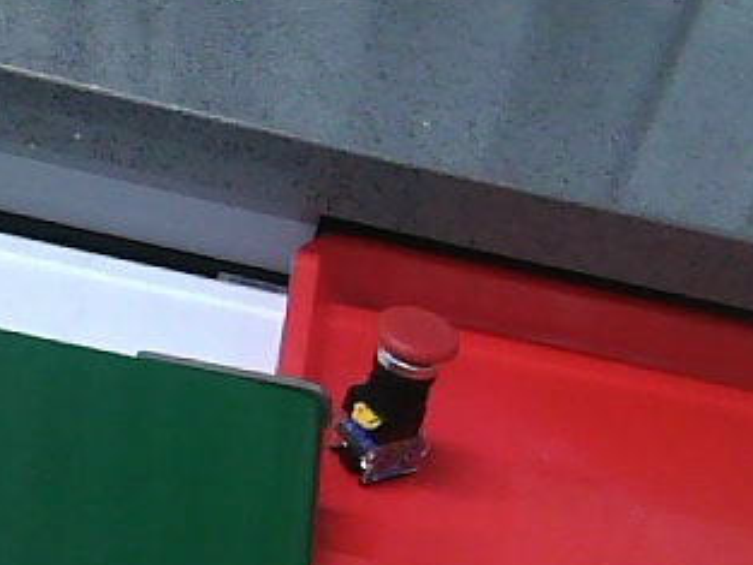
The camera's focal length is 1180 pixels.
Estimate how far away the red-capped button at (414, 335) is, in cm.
50.6
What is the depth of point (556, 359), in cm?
64.6
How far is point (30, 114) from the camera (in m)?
0.586
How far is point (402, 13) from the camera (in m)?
0.742
